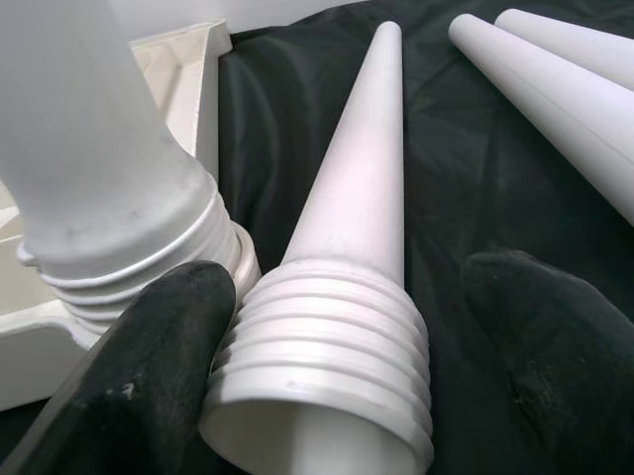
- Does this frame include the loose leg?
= yes
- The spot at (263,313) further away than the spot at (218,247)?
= no
